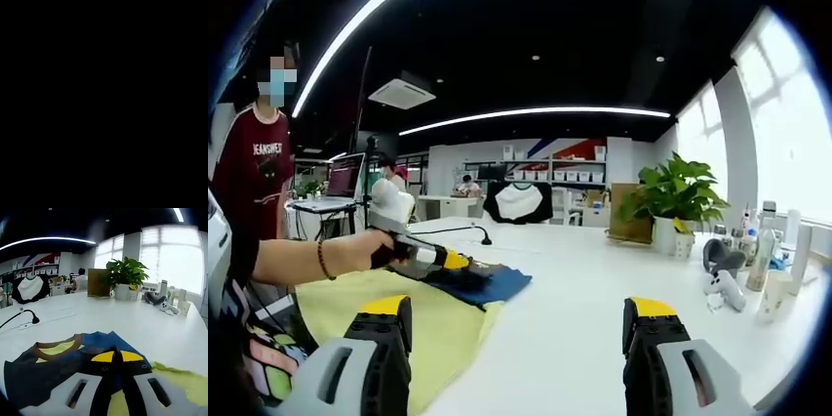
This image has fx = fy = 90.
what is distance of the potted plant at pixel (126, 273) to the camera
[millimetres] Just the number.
651
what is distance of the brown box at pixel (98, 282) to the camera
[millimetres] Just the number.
783
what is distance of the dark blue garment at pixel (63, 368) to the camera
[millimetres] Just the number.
139
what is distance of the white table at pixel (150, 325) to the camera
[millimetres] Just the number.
322
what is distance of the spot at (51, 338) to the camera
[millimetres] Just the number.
231
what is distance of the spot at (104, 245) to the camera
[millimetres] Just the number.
3106
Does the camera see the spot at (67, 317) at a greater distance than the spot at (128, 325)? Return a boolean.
True
